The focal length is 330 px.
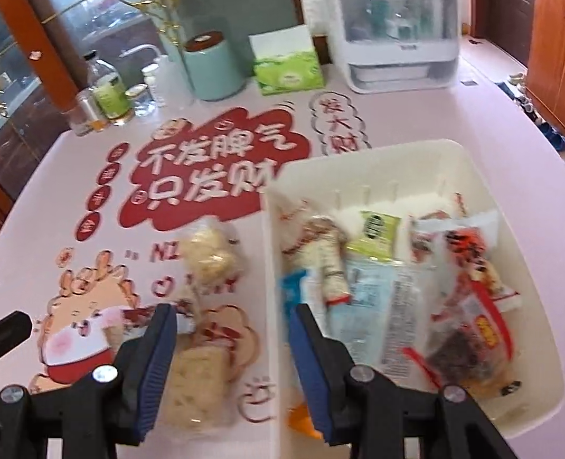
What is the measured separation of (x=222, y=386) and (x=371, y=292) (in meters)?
0.169

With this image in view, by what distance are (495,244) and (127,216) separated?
50.2 cm

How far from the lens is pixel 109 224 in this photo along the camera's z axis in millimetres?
471

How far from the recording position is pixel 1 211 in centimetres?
101.7

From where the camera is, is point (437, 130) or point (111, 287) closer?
point (111, 287)

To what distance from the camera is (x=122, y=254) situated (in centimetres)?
42.7

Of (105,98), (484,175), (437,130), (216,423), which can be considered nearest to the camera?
(216,423)

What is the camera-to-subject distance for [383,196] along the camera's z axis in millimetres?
398

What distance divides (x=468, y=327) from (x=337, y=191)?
222 millimetres

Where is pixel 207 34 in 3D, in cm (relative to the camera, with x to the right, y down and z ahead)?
(-14.4, -41.6, 58.2)

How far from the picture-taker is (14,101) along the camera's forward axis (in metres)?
1.187

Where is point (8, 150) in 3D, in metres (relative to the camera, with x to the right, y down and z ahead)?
(-1.333, -0.402, 1.130)

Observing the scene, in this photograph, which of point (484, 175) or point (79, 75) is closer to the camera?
point (484, 175)

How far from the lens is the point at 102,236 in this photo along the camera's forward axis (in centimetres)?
45.6

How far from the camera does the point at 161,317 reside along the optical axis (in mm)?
99

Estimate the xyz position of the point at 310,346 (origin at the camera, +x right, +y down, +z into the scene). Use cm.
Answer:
(1.0, 3.6, 9.6)

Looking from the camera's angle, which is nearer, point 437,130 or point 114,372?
point 114,372

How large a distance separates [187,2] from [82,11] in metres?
0.261

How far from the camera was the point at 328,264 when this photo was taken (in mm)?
319

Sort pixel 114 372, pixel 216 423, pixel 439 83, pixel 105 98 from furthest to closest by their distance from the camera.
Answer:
pixel 105 98
pixel 439 83
pixel 216 423
pixel 114 372

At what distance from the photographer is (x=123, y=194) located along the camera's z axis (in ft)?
1.681

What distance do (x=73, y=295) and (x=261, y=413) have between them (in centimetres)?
32.0

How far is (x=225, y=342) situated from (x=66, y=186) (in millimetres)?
510
